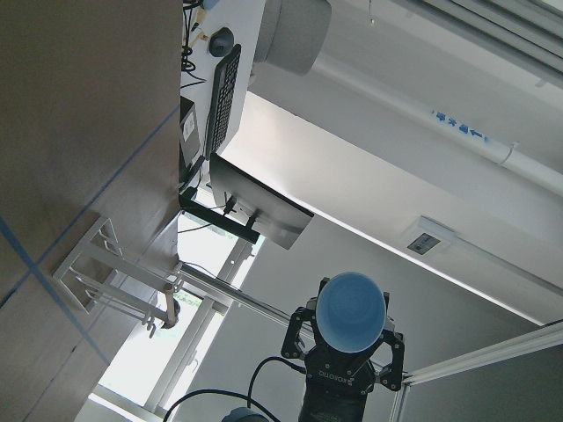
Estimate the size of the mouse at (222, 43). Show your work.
Physical span: about 6.6 cm
Opposite edges: (213, 34), (230, 51)
Apparent span = sqrt((230 - 213)^2 + (51 - 34)^2) = 24 px
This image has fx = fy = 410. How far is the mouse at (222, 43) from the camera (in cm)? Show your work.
Distance = focal length * physical span / apparent span = 410 * 6.6 / 24 = 112.8 cm
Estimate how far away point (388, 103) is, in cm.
243.3
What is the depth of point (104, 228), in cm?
74.4
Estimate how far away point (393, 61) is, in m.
2.614
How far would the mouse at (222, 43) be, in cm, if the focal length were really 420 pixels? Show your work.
Distance = focal length * physical span / apparent span = 420 * 6.6 / 24 = 115.5 cm
